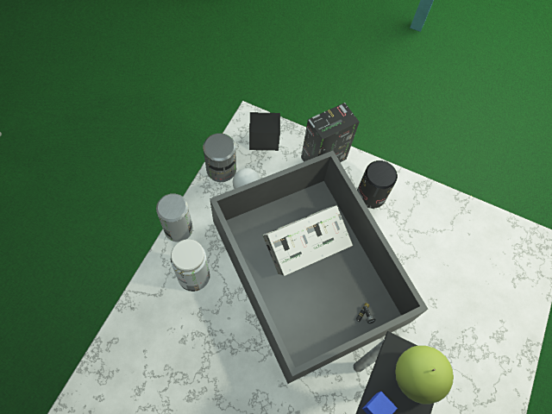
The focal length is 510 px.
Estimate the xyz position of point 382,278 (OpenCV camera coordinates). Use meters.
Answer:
(0.238, 0.159, 1.135)

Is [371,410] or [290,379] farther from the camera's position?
[290,379]

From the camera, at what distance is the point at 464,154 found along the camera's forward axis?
2103 mm

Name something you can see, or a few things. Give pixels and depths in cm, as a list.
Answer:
- box (264, 131): 121.0 cm
- can (174, 217): 105.9 cm

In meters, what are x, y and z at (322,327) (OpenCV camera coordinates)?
(0.099, 0.259, 1.095)

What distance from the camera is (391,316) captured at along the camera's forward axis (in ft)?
3.654

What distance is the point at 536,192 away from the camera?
204.2cm

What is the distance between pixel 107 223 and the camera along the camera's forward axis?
1.889 meters

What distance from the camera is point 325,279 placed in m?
1.142

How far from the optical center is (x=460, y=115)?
218.9cm

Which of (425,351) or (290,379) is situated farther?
(290,379)

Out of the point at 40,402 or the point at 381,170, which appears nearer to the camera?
the point at 381,170

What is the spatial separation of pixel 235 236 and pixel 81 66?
1.433m

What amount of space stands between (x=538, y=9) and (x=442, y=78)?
2.331ft

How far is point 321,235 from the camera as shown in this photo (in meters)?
1.110

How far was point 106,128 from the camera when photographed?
206.7 cm

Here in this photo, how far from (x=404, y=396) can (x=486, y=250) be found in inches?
21.14

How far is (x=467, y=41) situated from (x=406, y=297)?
1747 mm
